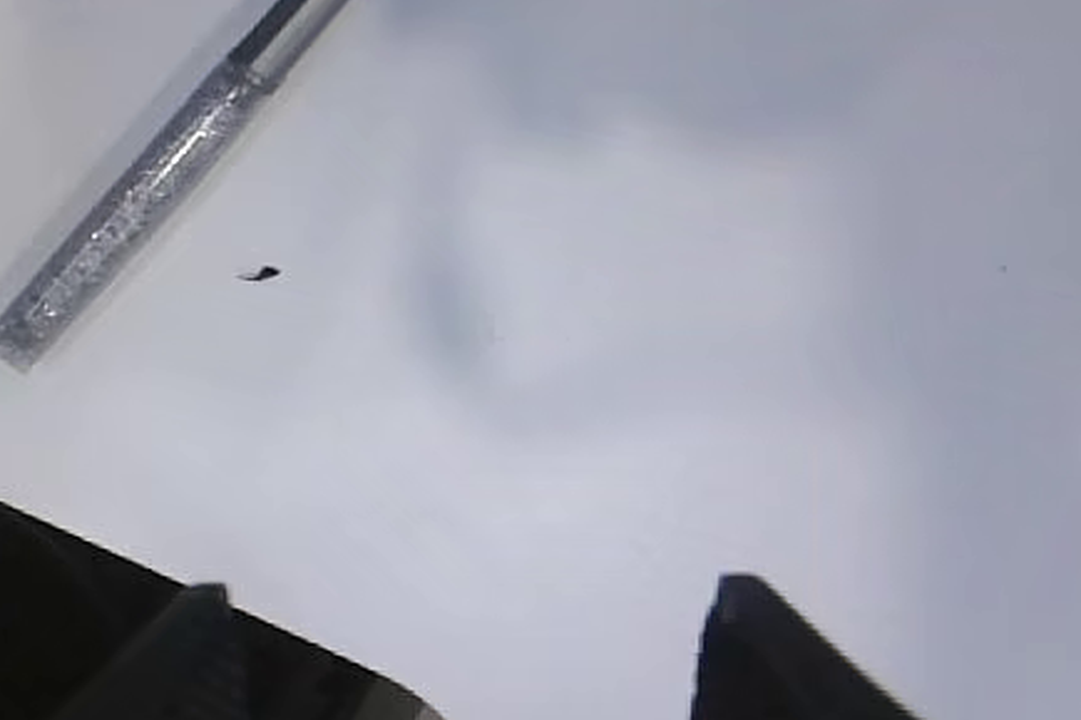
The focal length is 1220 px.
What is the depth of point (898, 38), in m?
0.282
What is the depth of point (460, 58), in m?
0.295
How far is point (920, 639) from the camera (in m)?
0.307
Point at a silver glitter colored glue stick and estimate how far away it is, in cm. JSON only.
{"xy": [197, 137], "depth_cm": 29.4}
